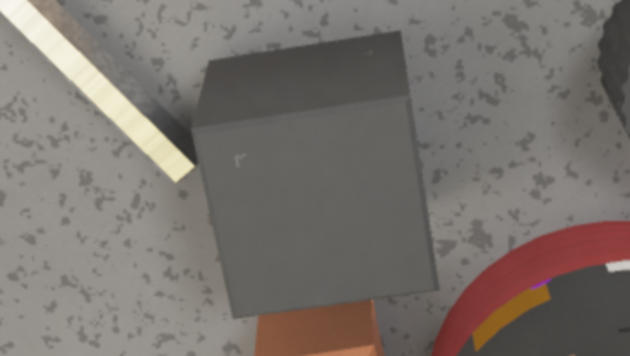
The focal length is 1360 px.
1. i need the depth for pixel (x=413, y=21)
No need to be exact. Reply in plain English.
In camera coordinates, pixel (x=413, y=21) has a depth of 216 millimeters.
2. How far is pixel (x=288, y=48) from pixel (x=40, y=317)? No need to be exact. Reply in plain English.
A string stretched from pixel (x=288, y=48) to pixel (x=40, y=317) would measure 67 millimeters.
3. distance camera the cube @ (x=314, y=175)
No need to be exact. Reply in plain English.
The z-distance from the camera to the cube @ (x=314, y=175) is 193 millimeters.
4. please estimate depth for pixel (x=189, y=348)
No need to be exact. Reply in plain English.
The depth of pixel (x=189, y=348) is 241 millimeters.
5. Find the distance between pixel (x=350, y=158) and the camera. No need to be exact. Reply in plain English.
The estimated depth of pixel (x=350, y=158) from the camera is 192 millimeters.
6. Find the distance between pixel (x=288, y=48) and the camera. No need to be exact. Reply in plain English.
In this image, the depth of pixel (x=288, y=48) is roughly 217 millimeters.
